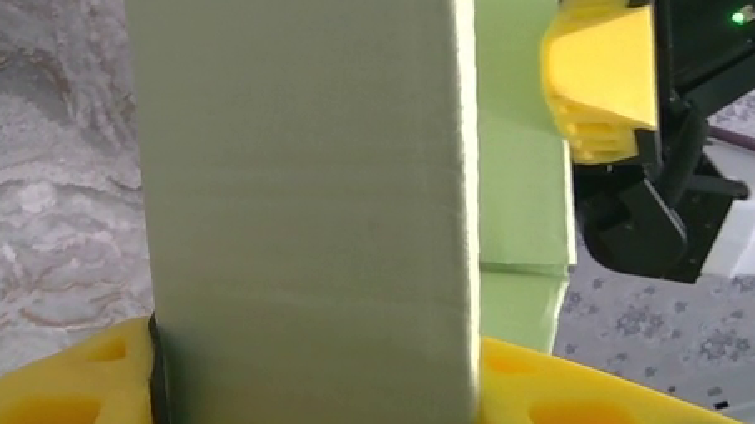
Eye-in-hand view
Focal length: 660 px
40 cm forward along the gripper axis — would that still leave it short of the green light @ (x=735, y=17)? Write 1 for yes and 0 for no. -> 0
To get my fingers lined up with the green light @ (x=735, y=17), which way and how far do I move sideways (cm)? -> 18.2 cm to the right, more or less.
